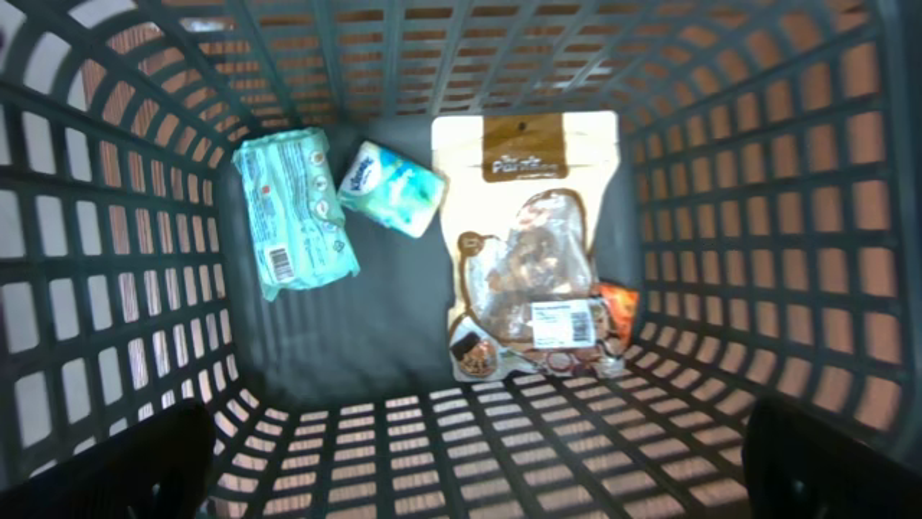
Prompt: Which way along the image's horizontal axis does the green wipes pack need to go to meet the snack bag at 526,165? Reply with left or right.
Response: right

Prompt: which way must the basket at 759,224 travel sideways to end up centred in the photo?
Response: left

Prompt: On the screen, to get to the snack bag at 526,165, which vertical direction does the green wipes pack need to take?
Response: up

Prompt: Quick one: the green wipes pack wider than 30 millimeters?
Response: yep

